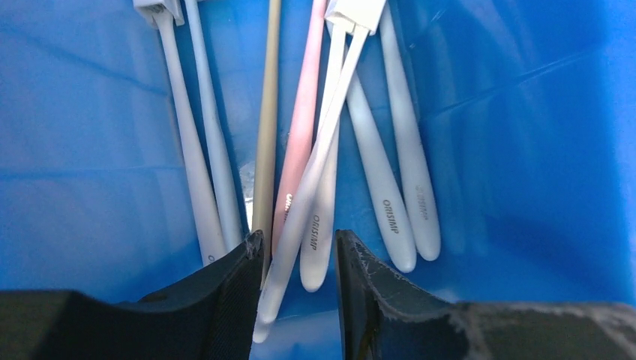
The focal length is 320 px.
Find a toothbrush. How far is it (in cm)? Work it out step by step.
Pixel: (414, 169)
Edge pixels: (394, 135), (418, 130)
Apparent size = sqrt((418 - 394)^2 + (135 - 130)^2) = 25 px
Actual size: about 1.2 cm
Depth = focal length * actual size / apparent size = 320 * 1.2 / 25 = 15.4 cm
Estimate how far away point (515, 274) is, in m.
0.106
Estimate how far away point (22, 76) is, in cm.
8.4
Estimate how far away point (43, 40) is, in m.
0.093
